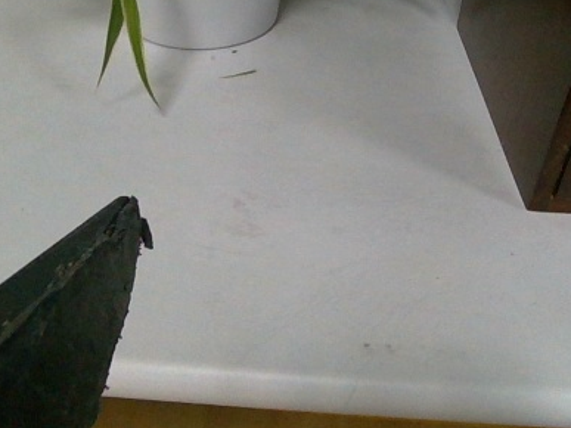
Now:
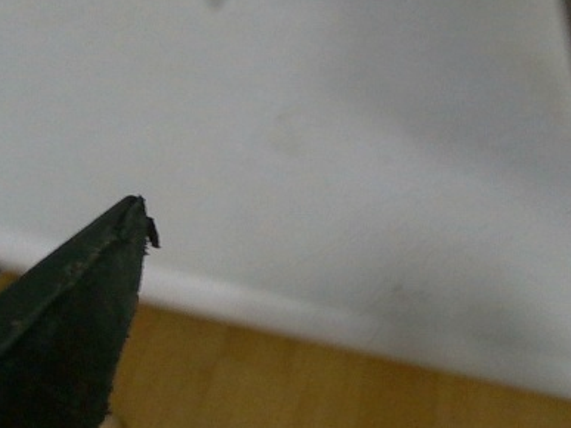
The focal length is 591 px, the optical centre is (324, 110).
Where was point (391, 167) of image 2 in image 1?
[344, 236]
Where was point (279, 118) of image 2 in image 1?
[235, 206]
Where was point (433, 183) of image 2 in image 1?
[384, 246]
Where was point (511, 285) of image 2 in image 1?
[468, 327]
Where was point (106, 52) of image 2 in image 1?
[61, 164]
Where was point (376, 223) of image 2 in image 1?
[338, 289]
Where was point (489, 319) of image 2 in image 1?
[453, 361]
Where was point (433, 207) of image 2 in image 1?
[387, 267]
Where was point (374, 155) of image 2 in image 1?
[327, 228]
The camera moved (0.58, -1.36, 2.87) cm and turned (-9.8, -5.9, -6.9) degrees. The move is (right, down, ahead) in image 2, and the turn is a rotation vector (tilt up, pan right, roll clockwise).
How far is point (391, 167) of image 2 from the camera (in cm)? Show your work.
Match in image 1: (344, 236)
Lens distortion: small
Without the rotation = (344, 236) rotated by (9.8, 5.9, 6.9) degrees = (395, 139)
Shift in y = 139 - 167 = -28 px
Pixels from centre = 139 - 110 = 29 px
Depth = (focal length * move down - pixels from centre * move ahead) / shift = (591 * (-1.36) - 29 * 2.87) / (-28) = (-803.76 - 83.23) / (-28) = -886.99 / (-28) = 31.7 cm
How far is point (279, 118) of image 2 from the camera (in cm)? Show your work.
Match in image 1: (235, 206)
Lens distortion: small
Without the rotation = (235, 206) rotated by (9.8, 5.9, 6.9) degrees = (293, 96)
Shift in y = 96 - 118 = -22 px
Pixels from centre = 96 - 110 = -14 px
Depth = (focal length * move down - pixels from centre * move ahead) / shift = (591 * (-1.36) - (-14) * 2.87) / (-22) = (-803.76 - (-40.18)) / (-22) = -763.58 / (-22) = 34.7 cm
